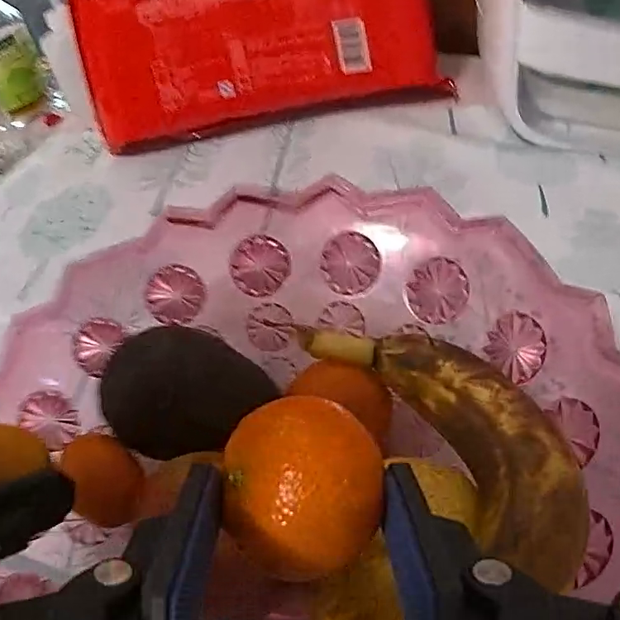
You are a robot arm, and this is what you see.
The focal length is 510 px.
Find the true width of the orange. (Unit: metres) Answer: ~0.036 m.
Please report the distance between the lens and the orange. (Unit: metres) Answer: ~0.105 m.
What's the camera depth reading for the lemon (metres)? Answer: ~0.131 m.
